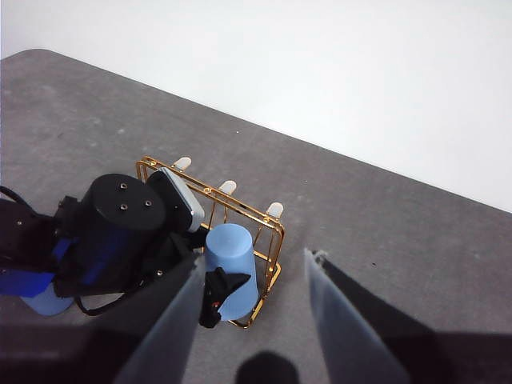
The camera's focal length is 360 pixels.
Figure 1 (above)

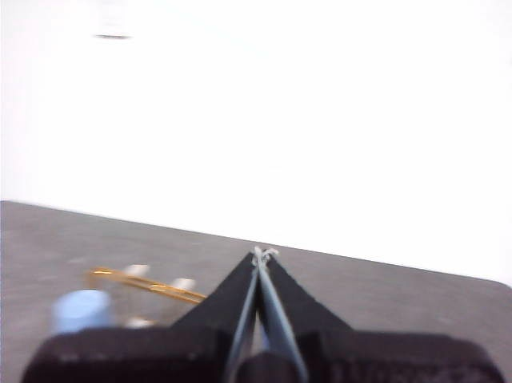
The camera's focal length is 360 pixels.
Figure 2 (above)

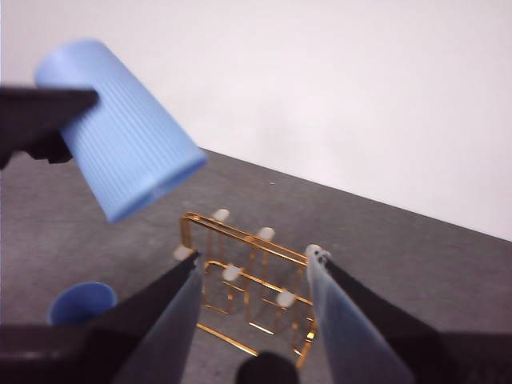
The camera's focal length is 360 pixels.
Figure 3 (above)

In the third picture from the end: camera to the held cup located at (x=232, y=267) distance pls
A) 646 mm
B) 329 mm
B
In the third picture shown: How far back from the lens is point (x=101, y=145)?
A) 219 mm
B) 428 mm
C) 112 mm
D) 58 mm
A
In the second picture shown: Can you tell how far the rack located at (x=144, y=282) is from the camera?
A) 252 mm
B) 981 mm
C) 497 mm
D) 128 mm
C
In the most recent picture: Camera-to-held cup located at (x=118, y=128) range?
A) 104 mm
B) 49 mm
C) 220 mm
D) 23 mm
C
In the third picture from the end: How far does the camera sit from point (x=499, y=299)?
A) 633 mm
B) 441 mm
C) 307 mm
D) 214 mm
A
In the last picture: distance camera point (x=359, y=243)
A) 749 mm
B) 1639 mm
A
